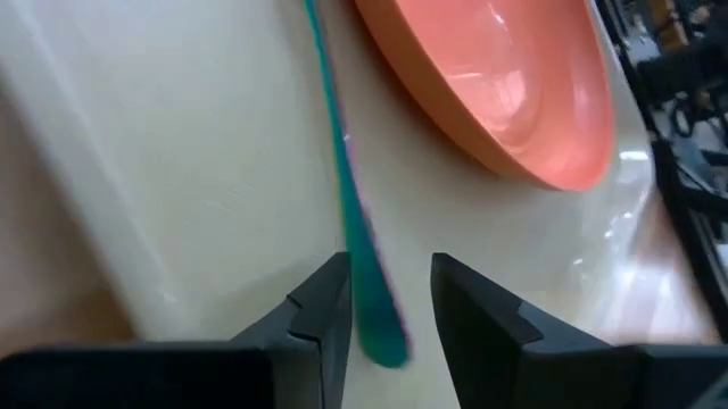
**Question:** Of pixel <105, 325> and pixel <441, 110>, which one is farther from the camera?
**Answer:** Pixel <441, 110>.

**Question:** pixel <131, 165> or pixel <234, 131> nearer to camera
**Answer:** Pixel <131, 165>.

**Question:** In three-dimensional space, how far apart are pixel <14, 252> and pixel <105, 325>?
**Answer:** 2.3 centimetres.

